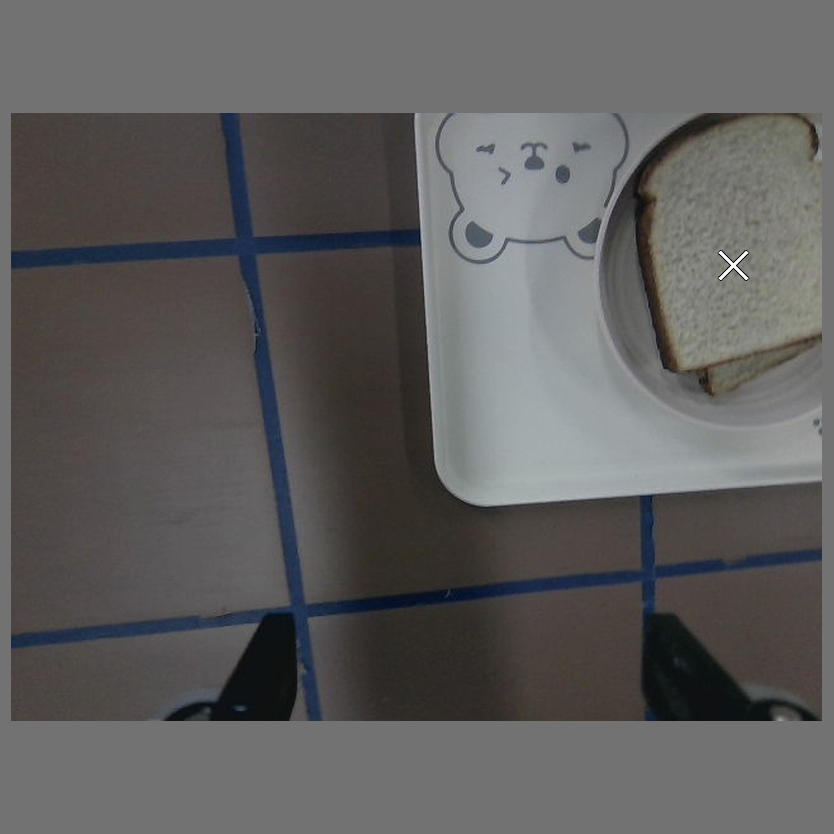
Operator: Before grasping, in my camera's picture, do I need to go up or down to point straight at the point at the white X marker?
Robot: up
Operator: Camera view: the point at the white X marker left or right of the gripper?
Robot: right
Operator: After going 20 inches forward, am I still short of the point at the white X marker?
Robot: no
